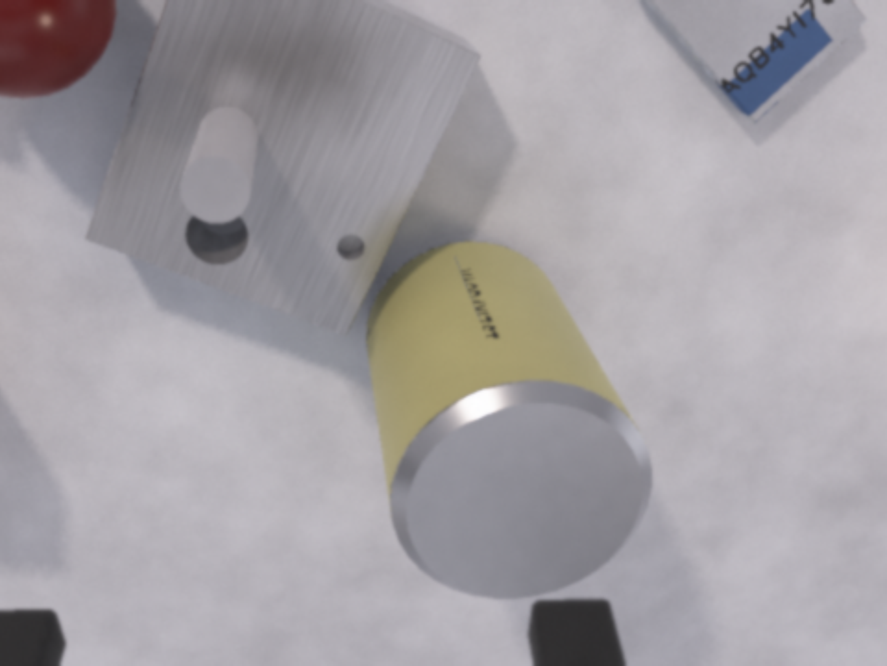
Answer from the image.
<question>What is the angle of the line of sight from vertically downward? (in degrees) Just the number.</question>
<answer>28</answer>
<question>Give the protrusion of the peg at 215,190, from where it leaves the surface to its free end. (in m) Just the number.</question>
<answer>0.053</answer>
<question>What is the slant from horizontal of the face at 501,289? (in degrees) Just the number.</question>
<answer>90</answer>
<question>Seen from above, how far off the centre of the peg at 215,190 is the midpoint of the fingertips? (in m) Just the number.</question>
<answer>0.027</answer>
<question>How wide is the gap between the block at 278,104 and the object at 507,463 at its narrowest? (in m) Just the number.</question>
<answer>0.009</answer>
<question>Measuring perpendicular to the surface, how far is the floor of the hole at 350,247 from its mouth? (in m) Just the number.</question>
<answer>0.007</answer>
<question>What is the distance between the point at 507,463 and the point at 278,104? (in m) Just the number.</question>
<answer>0.127</answer>
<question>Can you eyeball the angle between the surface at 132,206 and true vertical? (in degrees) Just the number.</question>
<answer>90</answer>
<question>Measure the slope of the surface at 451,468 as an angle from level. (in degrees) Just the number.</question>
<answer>0</answer>
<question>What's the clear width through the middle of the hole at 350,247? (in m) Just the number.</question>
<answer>0.009</answer>
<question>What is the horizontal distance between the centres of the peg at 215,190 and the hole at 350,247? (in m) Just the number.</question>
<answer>0.053</answer>
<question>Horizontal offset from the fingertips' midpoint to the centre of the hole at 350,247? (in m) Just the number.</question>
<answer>0.026</answer>
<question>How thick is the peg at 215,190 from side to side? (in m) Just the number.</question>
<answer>0.018</answer>
